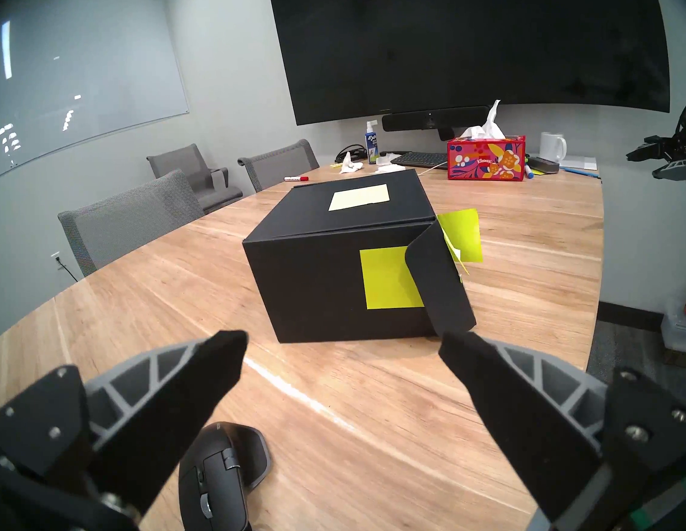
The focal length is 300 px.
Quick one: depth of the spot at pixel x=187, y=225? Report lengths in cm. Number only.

96.3

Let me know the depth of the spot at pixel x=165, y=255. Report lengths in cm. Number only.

75.4

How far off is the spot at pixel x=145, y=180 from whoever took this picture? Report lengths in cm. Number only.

226.2

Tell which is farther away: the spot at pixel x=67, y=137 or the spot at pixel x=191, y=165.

spot at pixel x=191, y=165

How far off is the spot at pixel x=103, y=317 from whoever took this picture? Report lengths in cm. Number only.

52.6

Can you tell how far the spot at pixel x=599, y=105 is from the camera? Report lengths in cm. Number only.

76.7

